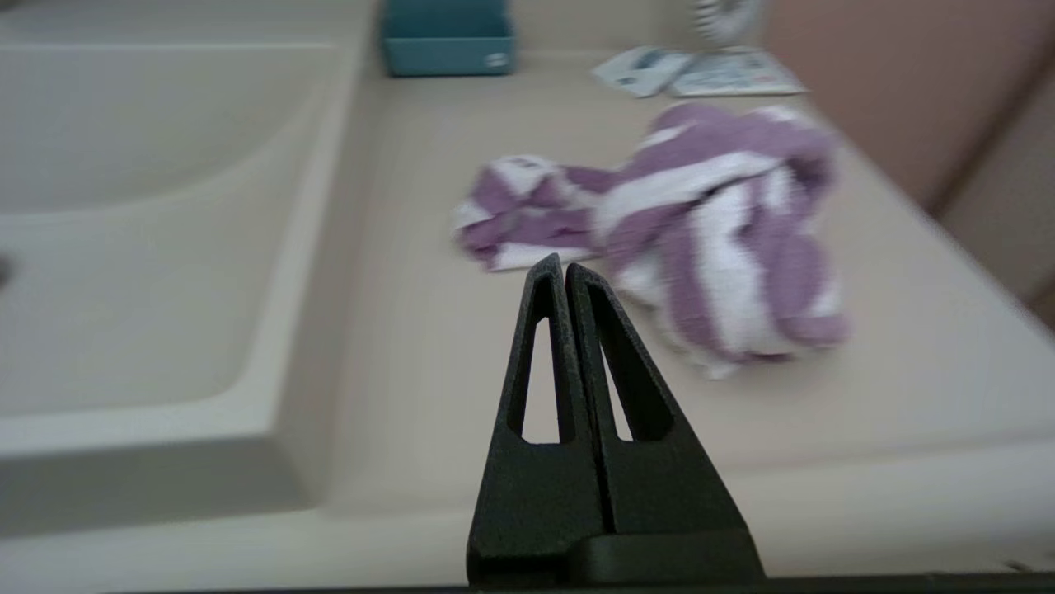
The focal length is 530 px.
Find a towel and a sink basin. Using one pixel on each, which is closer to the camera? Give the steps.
Towel: at (700, 223), depth: about 24.3 cm
Sink basin: at (124, 247), depth: about 37.8 cm
Compare the depths: 24.3 < 37.8
Answer: towel
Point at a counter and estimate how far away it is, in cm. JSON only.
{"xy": [429, 330], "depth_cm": 28.6}
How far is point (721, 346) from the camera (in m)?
0.239
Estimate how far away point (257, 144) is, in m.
0.393
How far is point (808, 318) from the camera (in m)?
0.226
